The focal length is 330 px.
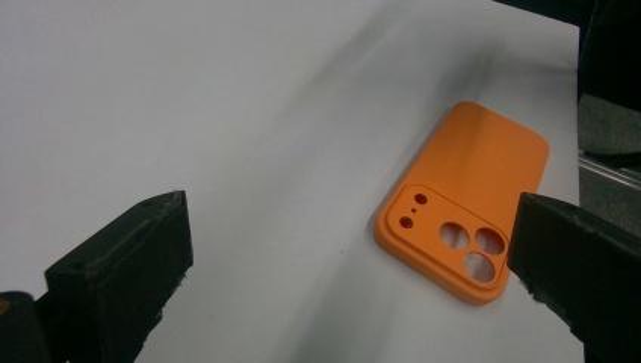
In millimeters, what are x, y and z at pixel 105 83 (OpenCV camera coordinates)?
(-157, -71, 239)

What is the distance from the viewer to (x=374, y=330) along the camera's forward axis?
157mm

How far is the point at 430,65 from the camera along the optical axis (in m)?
0.30

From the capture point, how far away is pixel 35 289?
150 millimetres

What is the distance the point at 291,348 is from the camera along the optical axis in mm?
148

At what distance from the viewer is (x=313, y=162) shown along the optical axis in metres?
0.22

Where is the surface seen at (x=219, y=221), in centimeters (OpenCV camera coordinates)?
(-5.5, 2.3, 18.2)

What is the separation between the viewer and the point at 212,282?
0.16m

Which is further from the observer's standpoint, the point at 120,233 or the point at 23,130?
the point at 23,130

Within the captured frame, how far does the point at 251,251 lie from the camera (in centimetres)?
17.4

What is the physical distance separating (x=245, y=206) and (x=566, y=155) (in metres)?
0.24

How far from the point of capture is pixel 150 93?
0.782 feet

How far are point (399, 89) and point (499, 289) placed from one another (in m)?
0.17

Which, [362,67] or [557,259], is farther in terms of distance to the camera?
[362,67]

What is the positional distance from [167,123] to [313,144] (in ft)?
0.33

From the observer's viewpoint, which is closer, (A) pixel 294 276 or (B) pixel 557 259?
(B) pixel 557 259

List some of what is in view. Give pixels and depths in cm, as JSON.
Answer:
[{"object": "orange case", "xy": [475, 159], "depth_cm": 21.6}]

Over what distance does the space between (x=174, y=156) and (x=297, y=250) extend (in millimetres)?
100
